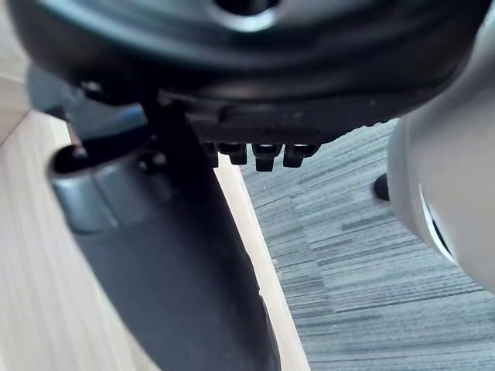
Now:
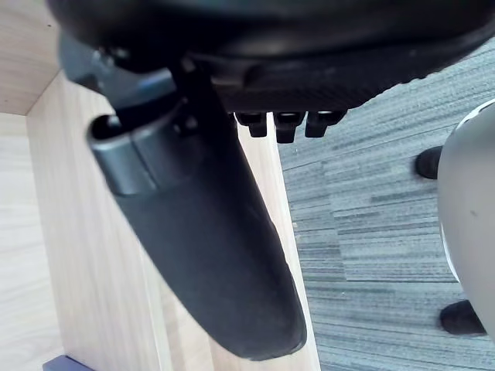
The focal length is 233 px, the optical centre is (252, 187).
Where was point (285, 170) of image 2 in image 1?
[256, 207]
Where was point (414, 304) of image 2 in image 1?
[402, 325]
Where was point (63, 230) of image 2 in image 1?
[22, 323]
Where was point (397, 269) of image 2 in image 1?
[380, 293]
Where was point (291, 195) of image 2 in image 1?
[267, 231]
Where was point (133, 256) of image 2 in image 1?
[100, 353]
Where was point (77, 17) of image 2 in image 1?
on the gripper
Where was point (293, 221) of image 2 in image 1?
[272, 257]
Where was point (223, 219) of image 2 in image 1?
on the gripper
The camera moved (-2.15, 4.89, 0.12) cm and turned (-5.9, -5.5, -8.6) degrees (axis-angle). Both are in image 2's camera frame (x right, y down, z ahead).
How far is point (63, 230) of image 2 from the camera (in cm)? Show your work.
In image 1: (22, 323)
Lens distortion: too large to triangulate
Depth ≈ 42.5 cm
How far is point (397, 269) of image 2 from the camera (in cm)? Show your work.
In image 1: (380, 293)
Lens distortion: small
Corrected for the turn = (380, 293) rotated by (5.9, 5.5, 8.6) degrees = (388, 290)
Shift in y = 290 - 269 = 21 px
Pixels from centre = 290 - 187 = 103 px
Depth = (focal length · move down - pixels from centre · move ahead) / shift = (233 · 4.89 - 103 · 0.12) / 21 = (1139.37 - 12.36) / 21 = 1127.01 / 21 = 53.7 cm
